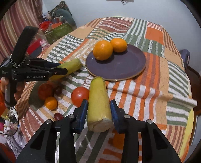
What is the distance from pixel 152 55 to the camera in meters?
0.231

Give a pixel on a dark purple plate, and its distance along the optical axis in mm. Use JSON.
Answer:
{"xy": [119, 65], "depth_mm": 217}

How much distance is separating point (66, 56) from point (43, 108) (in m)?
0.248

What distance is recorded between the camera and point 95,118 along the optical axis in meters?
0.088

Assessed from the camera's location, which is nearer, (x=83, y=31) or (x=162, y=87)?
(x=162, y=87)

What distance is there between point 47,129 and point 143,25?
634 millimetres

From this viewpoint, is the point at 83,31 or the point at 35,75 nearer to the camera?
the point at 35,75

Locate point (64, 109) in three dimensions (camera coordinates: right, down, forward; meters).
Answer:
(-0.078, 0.062, 0.159)

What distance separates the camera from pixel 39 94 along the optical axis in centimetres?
16.1

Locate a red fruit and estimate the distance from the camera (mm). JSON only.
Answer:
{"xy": [45, 91], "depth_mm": 165}

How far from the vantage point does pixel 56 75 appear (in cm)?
18.1

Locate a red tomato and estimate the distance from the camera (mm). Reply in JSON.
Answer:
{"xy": [79, 95], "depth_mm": 144}

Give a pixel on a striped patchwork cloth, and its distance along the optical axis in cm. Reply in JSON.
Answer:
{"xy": [150, 87], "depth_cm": 14.2}

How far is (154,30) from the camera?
30.9 centimetres

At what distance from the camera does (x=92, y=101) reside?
11.1cm

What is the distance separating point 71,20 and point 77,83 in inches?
61.77

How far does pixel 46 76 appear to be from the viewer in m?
0.125

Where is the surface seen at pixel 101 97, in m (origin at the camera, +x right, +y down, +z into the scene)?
(0.004, 0.021, 0.113)

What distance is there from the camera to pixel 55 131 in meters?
0.061

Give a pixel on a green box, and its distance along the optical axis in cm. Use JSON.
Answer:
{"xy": [59, 31], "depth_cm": 107.1}

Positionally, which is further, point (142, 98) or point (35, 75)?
point (142, 98)

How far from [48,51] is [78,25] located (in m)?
1.366
